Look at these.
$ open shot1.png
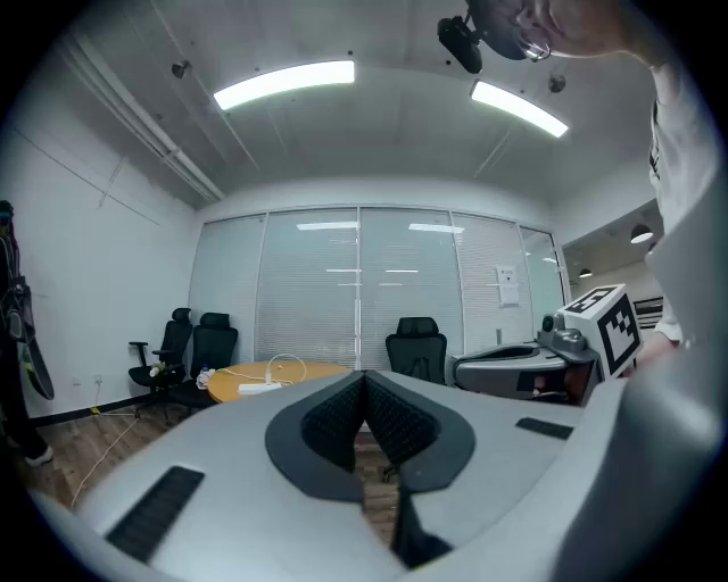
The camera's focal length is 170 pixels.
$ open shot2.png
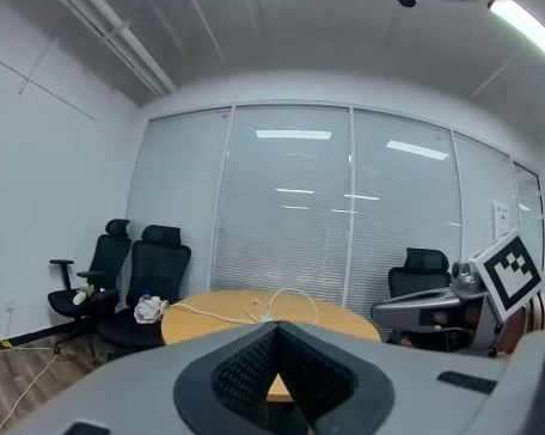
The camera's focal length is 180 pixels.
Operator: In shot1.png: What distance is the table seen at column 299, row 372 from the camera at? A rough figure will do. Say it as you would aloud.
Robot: one hundred fifteen centimetres
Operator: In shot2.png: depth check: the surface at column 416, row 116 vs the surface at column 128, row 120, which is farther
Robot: the surface at column 128, row 120
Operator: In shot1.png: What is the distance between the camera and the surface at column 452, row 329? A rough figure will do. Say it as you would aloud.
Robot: one hundred fifty-seven centimetres
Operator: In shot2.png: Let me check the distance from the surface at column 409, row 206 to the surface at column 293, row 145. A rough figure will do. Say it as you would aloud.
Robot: one hundred seven centimetres
